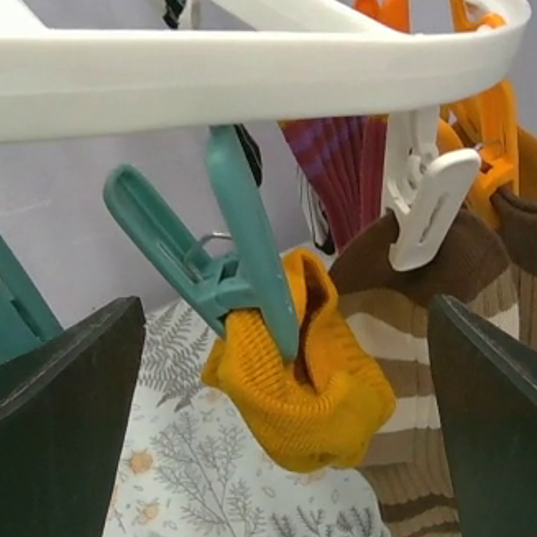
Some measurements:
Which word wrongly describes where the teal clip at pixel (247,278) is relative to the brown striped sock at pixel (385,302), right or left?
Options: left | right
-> right
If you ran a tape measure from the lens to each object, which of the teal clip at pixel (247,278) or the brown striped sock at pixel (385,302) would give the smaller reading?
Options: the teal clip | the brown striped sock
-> the teal clip
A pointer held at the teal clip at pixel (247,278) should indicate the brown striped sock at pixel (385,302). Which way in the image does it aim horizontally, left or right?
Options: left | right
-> right
